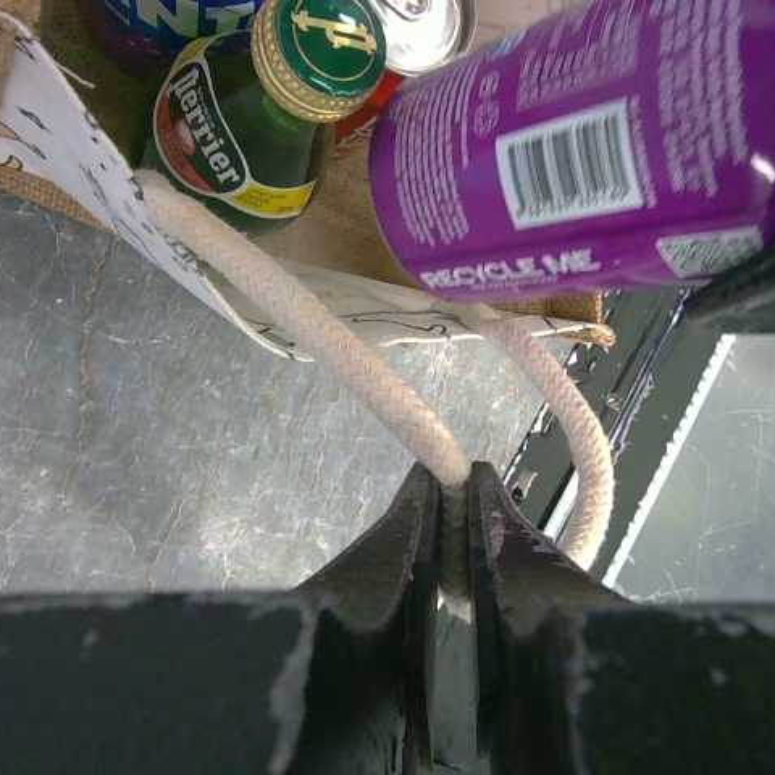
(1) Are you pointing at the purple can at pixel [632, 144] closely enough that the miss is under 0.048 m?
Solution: no
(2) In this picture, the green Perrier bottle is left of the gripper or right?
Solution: left
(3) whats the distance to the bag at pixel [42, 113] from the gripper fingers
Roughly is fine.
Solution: 0.13 m
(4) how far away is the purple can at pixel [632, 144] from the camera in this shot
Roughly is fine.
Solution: 0.11 m
